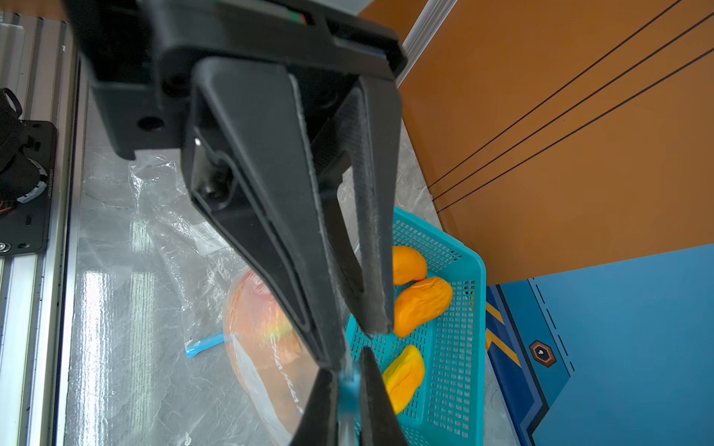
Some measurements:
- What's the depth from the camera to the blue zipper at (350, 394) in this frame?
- 7.9 cm.
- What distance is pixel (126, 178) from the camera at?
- 41.2 cm.
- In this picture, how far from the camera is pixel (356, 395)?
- 7.9 cm.
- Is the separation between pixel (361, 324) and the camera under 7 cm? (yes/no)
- No.
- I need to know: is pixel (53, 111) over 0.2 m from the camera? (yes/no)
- Yes.
